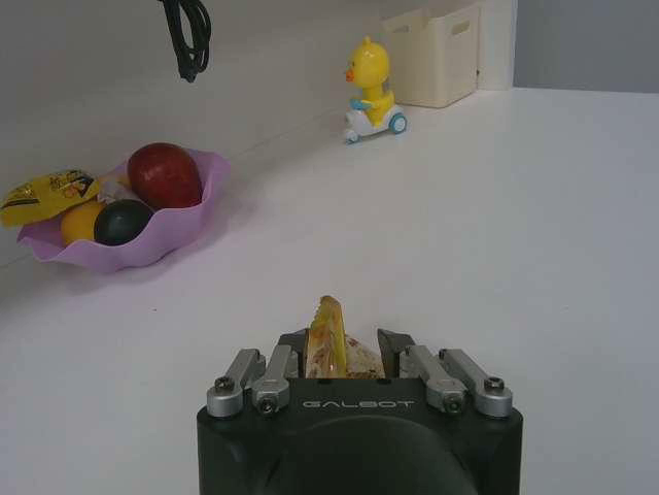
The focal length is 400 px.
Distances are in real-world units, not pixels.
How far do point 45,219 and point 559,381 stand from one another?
17.72 inches

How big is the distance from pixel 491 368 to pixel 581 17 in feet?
2.25

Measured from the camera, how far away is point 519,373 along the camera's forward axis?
0.23m

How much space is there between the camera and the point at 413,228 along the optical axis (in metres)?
0.36

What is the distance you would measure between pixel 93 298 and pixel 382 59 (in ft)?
1.40

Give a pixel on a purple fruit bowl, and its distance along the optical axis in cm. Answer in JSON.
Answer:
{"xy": [210, 196], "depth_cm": 41.1}

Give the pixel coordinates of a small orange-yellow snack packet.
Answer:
(333,345)

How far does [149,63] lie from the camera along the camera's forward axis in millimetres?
499

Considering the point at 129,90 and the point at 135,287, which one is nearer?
the point at 135,287

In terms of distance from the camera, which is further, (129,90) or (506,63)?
(506,63)

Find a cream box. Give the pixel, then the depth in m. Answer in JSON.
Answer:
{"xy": [437, 52], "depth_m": 0.556}

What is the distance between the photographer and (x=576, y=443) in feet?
0.62

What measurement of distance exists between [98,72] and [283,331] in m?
0.40

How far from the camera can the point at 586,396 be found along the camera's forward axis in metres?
0.21

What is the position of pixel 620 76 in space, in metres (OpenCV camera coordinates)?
(0.479, -0.281, 0.645)

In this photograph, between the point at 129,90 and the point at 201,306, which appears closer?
the point at 201,306

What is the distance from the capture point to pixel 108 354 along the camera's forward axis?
31.2 centimetres

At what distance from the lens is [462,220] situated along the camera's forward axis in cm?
35.8

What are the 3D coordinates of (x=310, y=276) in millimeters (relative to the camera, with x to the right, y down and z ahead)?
(-12, 22, 338)

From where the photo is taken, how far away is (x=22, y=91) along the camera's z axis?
0.43 m

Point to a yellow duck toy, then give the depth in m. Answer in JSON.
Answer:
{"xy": [371, 89], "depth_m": 0.522}
